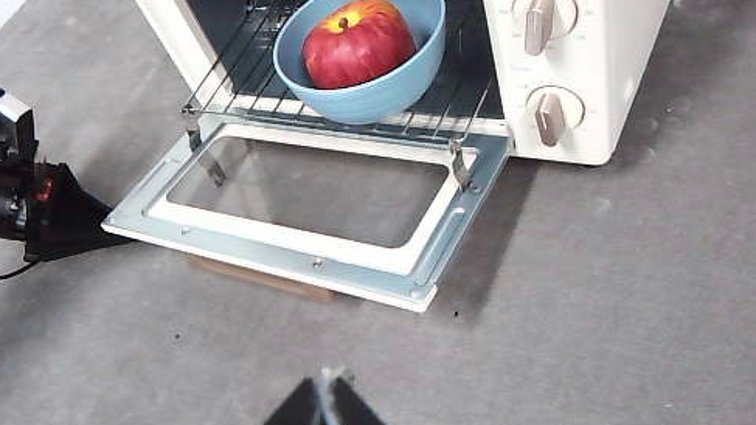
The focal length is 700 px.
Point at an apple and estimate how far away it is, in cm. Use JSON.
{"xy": [360, 41], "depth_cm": 44.5}
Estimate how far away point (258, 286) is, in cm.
55.3
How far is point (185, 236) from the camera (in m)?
0.518
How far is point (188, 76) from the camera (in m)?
0.615
